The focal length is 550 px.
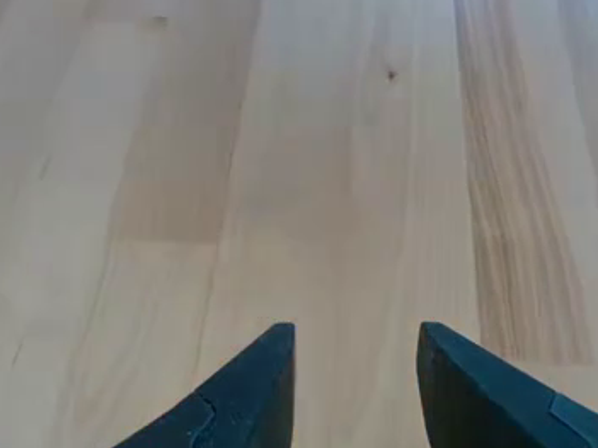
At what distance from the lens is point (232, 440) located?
0.200ft

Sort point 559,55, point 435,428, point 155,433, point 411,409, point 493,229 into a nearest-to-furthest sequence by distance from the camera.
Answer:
1. point 155,433
2. point 435,428
3. point 411,409
4. point 493,229
5. point 559,55

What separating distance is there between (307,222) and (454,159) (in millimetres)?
64

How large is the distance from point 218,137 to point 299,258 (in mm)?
70

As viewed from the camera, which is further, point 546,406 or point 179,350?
point 179,350

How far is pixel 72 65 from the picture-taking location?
274 mm

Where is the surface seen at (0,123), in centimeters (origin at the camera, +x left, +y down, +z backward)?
(13.9, -4.7, -25.8)

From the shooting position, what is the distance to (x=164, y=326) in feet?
0.642

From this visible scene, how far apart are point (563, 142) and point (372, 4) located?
116mm

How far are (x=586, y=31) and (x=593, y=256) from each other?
0.382 feet

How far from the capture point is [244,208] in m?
0.218

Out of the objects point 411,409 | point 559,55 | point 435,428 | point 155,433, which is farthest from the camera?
point 559,55

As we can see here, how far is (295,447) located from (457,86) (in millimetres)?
163

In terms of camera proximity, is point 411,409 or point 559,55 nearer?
point 411,409

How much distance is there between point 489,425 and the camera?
7.2 centimetres

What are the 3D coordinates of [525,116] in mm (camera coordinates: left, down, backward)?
(-93, -44, -228)

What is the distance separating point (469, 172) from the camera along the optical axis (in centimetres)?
21.6

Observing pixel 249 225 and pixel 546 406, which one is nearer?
pixel 546 406

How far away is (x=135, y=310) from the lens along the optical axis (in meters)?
0.200

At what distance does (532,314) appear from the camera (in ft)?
0.605

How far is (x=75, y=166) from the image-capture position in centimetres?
24.0

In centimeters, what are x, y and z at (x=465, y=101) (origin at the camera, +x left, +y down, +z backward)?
(-7.1, -5.2, -23.5)

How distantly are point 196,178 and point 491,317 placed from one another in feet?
0.416
